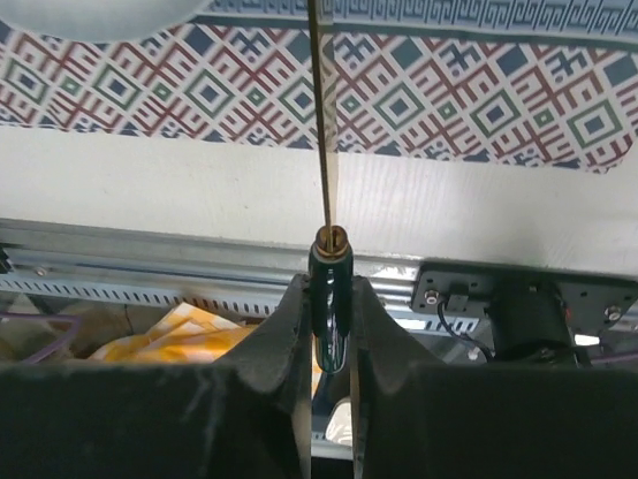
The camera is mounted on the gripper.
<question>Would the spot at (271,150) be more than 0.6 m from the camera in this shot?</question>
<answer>no</answer>
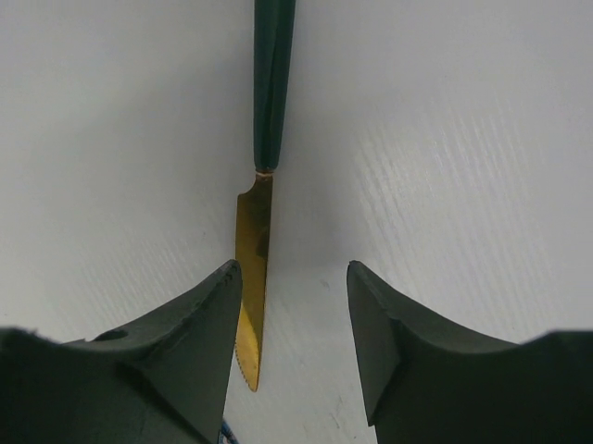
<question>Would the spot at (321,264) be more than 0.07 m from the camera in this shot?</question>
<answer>yes</answer>
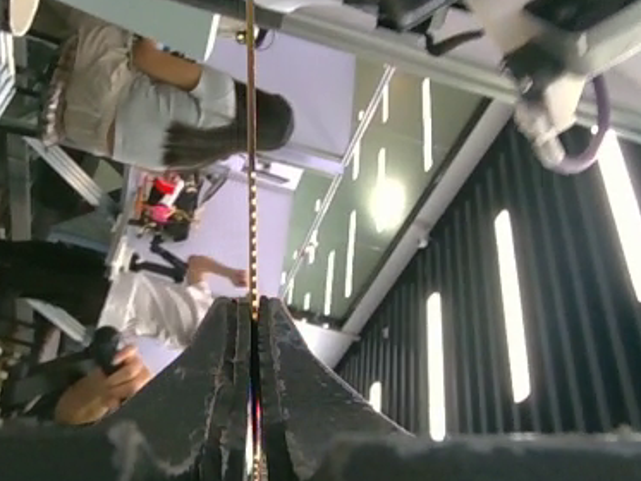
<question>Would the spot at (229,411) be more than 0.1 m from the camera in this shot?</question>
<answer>no</answer>
